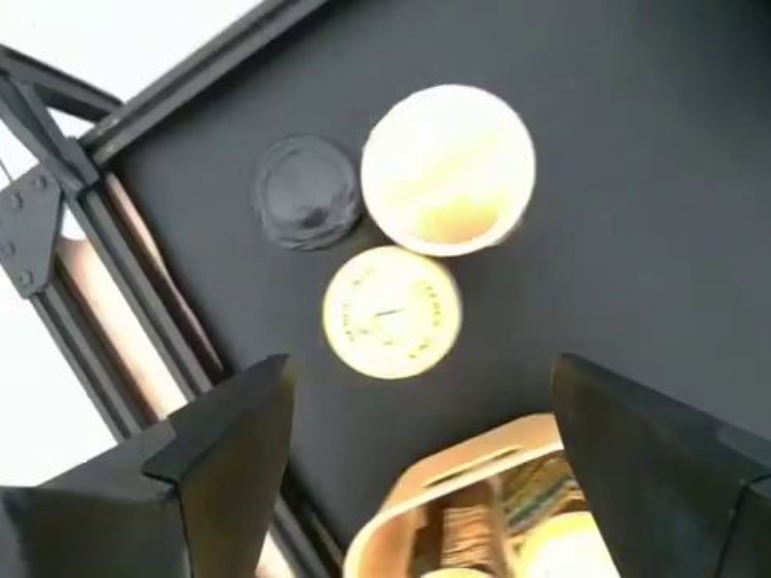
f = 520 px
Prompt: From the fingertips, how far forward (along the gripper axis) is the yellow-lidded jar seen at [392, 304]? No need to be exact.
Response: Ignoring sideways offset, the yellow-lidded jar seen at [392, 304] is ahead of the fingertips along the approach axis by 8 centimeters.

